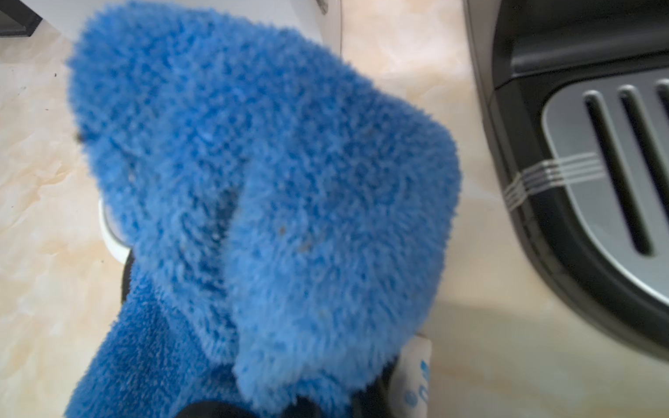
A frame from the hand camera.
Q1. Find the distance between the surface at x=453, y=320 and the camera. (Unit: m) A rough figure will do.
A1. I'd say 0.11 m.

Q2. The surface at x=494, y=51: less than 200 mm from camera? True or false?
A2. True

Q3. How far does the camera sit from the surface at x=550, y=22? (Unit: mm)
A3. Roughly 90 mm.

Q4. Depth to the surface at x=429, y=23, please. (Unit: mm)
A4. The surface at x=429, y=23 sits about 144 mm away.

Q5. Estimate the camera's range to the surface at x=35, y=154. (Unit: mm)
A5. Its depth is about 216 mm.

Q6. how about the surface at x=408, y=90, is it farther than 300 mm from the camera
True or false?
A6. False

